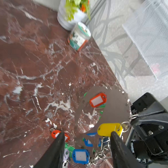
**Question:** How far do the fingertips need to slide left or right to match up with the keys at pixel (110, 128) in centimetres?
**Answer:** right: 4.0 cm

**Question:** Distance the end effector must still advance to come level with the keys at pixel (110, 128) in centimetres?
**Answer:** about 4.8 cm

